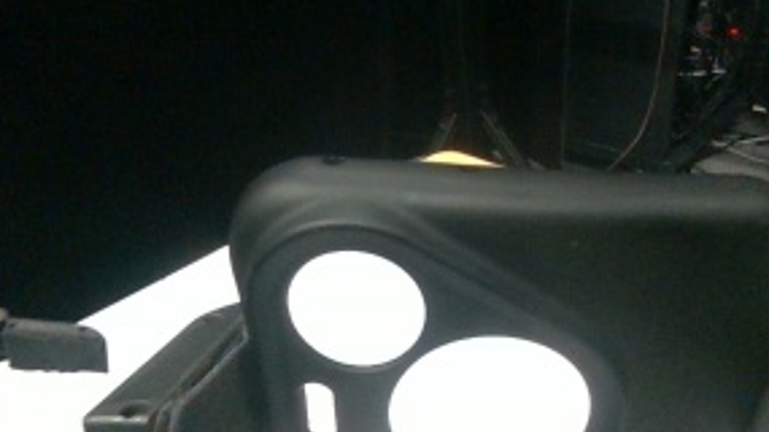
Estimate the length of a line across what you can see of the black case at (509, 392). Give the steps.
Actual span ≈ 6.8 cm
Endpoints: (268, 392), (759, 392)
Span in the image = 759 - 268 = 491 px
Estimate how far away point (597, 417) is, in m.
0.081
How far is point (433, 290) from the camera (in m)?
0.072
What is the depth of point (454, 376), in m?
0.078
